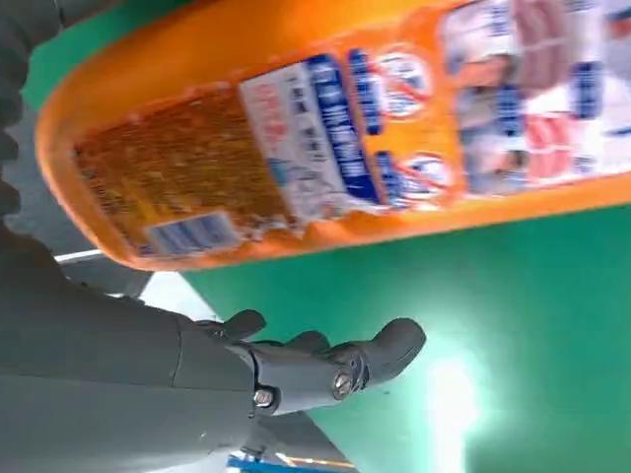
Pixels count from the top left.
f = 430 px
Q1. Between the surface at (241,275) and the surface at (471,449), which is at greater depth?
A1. The surface at (471,449) is deeper.

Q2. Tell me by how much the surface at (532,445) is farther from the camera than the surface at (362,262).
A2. Around 11.8 cm, I think.

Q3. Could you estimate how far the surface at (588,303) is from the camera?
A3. 22.7 cm, roughly.

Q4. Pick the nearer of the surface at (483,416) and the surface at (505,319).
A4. The surface at (505,319), I think.

